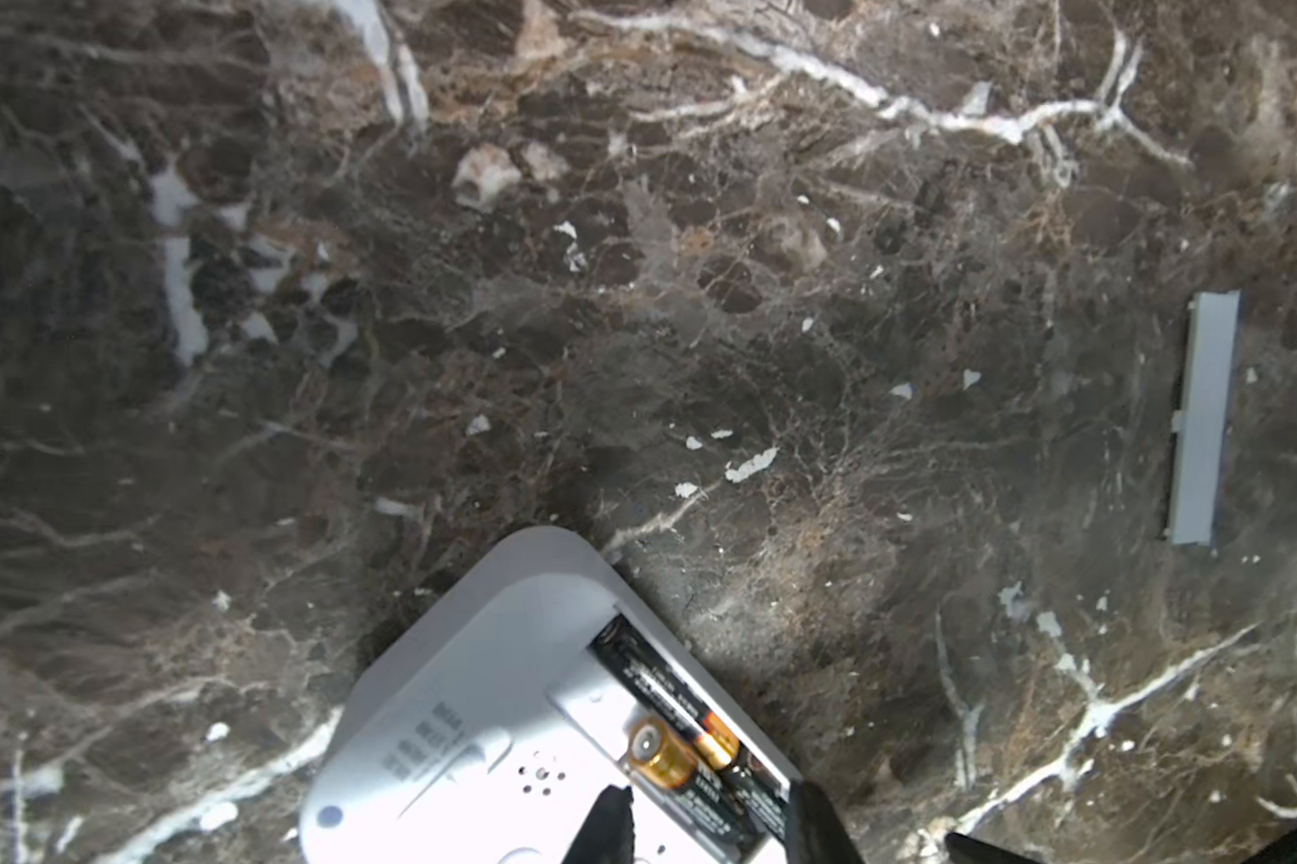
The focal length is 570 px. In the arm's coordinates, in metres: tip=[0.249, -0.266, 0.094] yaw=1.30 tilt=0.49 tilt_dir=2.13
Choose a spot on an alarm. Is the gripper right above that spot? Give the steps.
Alarm: at (429, 784)
Spot straight below the gripper: (651, 716)
Gap right in the picture ≈ -0.045 m
Gap up in the picture ≈ -0.006 m
Picture right, in the arm's axes = (cos(yaw), sin(yaw)) = (cos(1.30), sin(1.30)) = (0.267, 0.964)
Picture up, in the arm's axes = (-sin(yaw), cos(yaw)) = (-0.964, 0.267)
Move = gap right × picture right + gap up × picture up = -0.045 × (0.267, 0.964) + (-0.006) × (-0.964, 0.267) = (-0.006, -0.045) m
Target = tip + move = (0.249, -0.266) + (-0.006, -0.045) = (0.243, -0.311) m
Distance to move = √((-0.006)² + (-0.045)²) = 0.045 m
Lined up (within 0.02 m)? 0.045 ≥ 0.02, so no
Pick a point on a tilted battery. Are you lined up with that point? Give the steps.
Tilted battery: at (661, 756)
Spot straight below the gripper: (651, 716)
Gap right in the picture ≈ 0.001 m
Gap up in the picture ≈ -0.008 m
Picture right, in the arm's axes = (cos(yaw), sin(yaw)) = (cos(1.30), sin(1.30)) = (0.267, 0.964)
Picture up, in the arm's axes = (-sin(yaw), cos(yaw)) = (-0.964, 0.267)
Move = gap right × picture right + gap up × picture up = 0.001 × (0.267, 0.964) + (-0.008) × (-0.964, 0.267) = (0.008, -0.001) m
Target = tip + move = (0.249, -0.266) + (0.008, -0.001) = (0.257, -0.267) m
Distance to move = √(0.008² + (-0.001)²) = 0.008 m
Lined up (within 0.02 m)? 0.008 < 0.02, so yes
